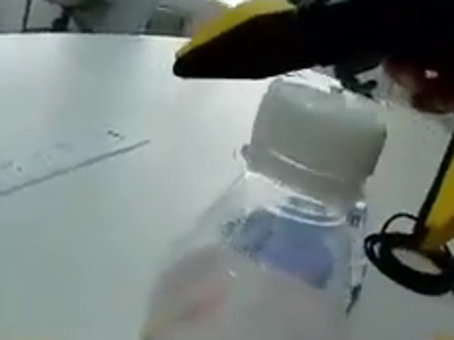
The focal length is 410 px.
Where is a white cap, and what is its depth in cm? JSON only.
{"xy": [319, 140], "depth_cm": 8.8}
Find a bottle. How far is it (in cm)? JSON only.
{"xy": [252, 289], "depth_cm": 9.7}
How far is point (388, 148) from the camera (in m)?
0.90
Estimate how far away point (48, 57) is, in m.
0.76
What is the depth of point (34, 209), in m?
0.31
